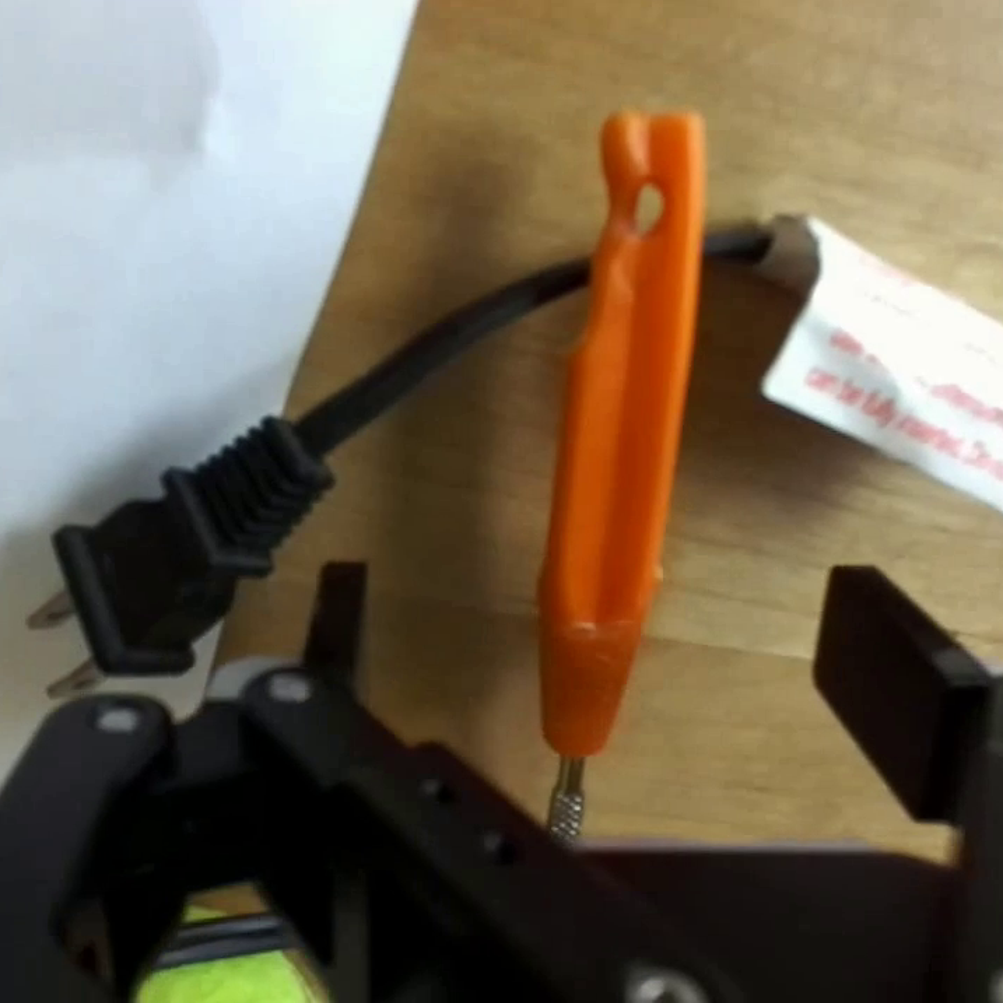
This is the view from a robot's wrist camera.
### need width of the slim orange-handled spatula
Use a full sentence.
In reality, the slim orange-handled spatula is 1.7 centimeters wide.

